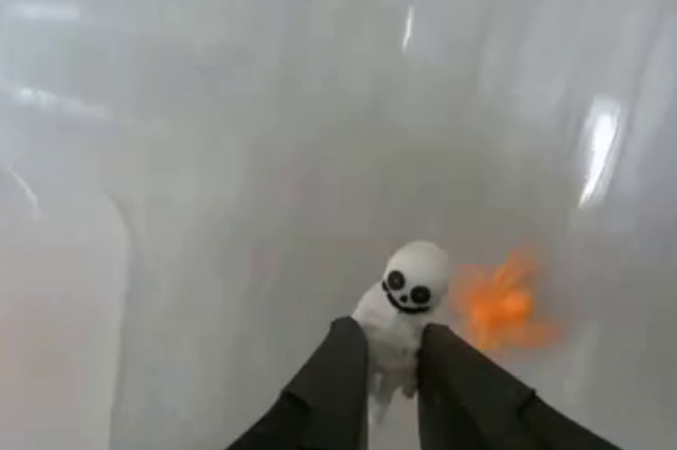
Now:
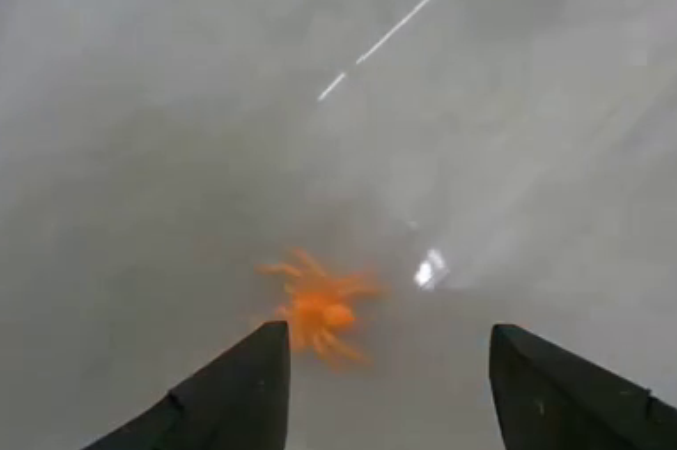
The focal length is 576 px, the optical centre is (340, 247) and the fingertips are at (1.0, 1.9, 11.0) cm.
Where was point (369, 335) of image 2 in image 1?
[555, 303]
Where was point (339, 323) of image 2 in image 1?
[520, 309]
